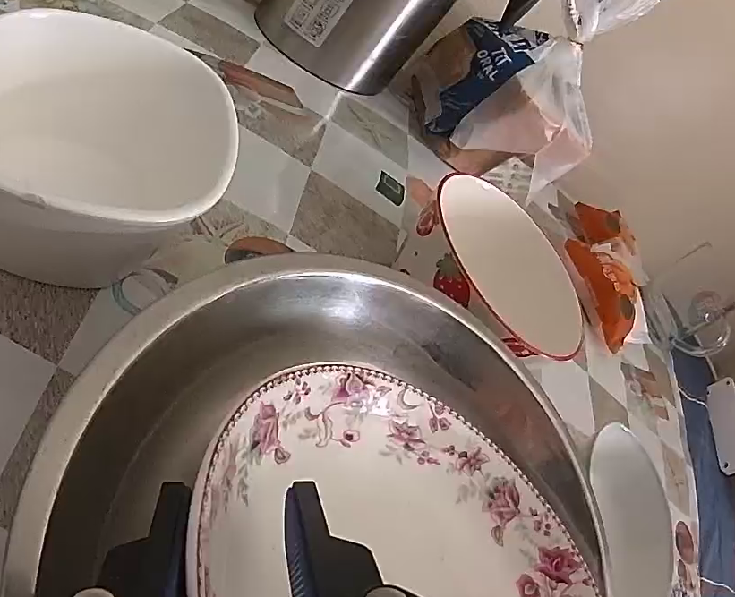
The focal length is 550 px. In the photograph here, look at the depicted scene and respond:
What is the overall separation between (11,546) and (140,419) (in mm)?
45

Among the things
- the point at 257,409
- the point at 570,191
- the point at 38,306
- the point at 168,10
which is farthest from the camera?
the point at 570,191

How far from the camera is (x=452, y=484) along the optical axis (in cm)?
20.1

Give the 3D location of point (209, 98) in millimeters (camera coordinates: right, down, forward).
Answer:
(-60, -83, 206)

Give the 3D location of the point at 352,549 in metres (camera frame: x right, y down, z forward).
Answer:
(-0.001, 0.047, 0.096)

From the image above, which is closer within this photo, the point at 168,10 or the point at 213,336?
the point at 213,336

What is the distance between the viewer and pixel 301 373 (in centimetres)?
15.7

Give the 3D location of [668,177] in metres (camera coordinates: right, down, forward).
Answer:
(0.369, -0.149, 0.581)

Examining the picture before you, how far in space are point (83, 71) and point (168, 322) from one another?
0.452 ft

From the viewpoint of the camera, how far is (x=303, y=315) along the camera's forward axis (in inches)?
7.06

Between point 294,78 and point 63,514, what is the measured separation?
0.35 m

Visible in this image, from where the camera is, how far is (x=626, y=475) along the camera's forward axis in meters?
0.30

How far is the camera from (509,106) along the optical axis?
0.38 m

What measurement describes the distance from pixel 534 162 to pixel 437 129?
8.1 centimetres

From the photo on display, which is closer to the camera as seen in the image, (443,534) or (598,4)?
(443,534)

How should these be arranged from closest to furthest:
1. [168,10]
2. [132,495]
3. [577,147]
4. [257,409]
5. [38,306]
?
[132,495]
[257,409]
[38,306]
[168,10]
[577,147]

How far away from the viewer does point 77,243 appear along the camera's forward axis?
15.5 centimetres

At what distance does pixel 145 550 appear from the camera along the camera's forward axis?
0.08 metres

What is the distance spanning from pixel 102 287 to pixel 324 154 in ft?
0.59

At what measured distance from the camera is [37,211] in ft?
0.44

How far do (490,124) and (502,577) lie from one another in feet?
1.02

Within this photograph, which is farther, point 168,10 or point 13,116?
point 168,10

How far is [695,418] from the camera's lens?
55.9 cm
